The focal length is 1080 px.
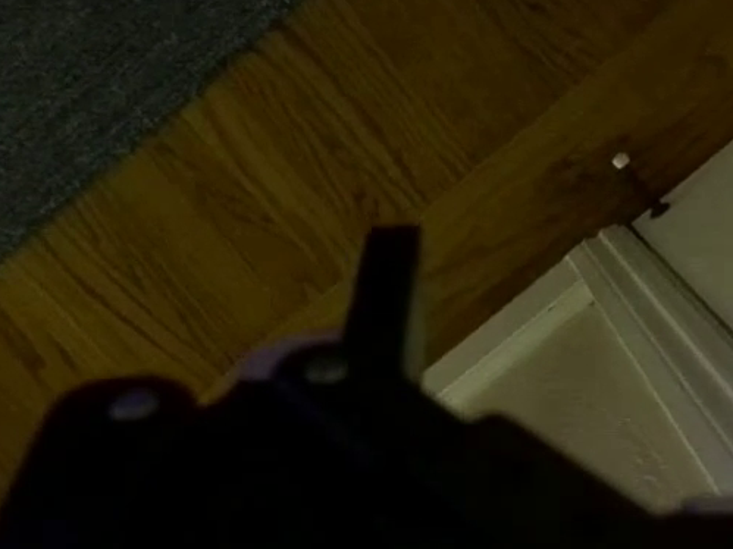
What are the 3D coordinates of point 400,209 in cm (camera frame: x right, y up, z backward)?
(3.8, 7.1, -117.6)

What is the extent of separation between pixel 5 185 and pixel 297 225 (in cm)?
29.8

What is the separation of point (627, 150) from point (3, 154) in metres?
0.654

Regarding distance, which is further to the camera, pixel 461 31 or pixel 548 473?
pixel 461 31

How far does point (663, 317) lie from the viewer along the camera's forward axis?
0.881m

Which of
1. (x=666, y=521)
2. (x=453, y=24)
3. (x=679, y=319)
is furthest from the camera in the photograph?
(x=453, y=24)

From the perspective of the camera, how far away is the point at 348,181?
3.829 feet

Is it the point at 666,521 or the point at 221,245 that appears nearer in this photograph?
the point at 666,521

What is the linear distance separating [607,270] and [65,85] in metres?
0.581

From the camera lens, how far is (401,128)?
115.2 cm

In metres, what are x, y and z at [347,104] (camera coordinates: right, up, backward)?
(-0.019, 0.180, -1.145)

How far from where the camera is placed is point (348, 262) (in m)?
1.191

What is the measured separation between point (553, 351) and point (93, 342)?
505 mm

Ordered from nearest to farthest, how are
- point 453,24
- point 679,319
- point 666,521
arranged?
point 666,521, point 679,319, point 453,24

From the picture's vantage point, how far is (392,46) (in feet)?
3.704

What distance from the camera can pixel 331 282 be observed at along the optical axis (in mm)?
1197

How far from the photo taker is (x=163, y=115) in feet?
3.766

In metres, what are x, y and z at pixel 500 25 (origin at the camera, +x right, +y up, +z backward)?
(0.142, 0.265, -1.123)

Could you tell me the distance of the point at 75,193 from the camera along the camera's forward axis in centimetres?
117.1

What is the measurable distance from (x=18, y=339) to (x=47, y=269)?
0.277 feet

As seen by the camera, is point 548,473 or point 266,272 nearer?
point 548,473

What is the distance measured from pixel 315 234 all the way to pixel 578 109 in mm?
316

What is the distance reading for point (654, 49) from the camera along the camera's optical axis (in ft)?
3.701
